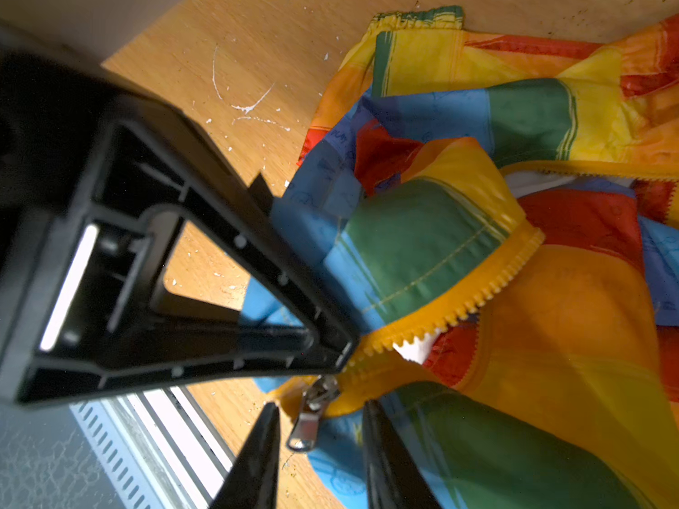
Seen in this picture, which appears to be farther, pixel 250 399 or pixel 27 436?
pixel 27 436

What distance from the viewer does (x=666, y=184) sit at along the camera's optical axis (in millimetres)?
234

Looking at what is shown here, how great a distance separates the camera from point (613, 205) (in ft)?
0.644

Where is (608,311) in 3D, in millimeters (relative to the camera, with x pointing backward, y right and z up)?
(-157, 127, -25)

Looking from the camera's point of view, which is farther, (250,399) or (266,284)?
(250,399)

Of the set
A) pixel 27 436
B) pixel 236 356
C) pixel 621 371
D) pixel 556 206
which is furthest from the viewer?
pixel 27 436

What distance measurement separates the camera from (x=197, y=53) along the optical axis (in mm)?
354

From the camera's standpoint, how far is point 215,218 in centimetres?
6.7

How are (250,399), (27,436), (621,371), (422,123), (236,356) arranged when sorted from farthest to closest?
(27,436) > (250,399) > (422,123) > (621,371) > (236,356)

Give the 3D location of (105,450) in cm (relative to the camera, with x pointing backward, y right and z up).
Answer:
(-33.6, -27.1, -21.1)

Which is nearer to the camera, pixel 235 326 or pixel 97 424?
pixel 235 326

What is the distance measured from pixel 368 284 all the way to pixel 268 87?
0.310m

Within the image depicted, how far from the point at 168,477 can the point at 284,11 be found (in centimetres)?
49.4

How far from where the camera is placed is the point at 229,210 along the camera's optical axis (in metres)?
0.065

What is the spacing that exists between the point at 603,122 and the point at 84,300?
0.295 m

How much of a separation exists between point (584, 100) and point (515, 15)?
119 millimetres

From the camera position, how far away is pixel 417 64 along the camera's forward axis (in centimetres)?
26.0

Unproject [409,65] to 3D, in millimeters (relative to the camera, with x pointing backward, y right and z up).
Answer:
(-260, 58, 151)

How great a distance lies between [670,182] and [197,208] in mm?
316

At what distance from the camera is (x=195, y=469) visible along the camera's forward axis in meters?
0.312

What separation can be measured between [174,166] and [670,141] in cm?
29.7

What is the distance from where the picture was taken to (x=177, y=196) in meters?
0.060

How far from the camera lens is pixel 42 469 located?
35.4cm
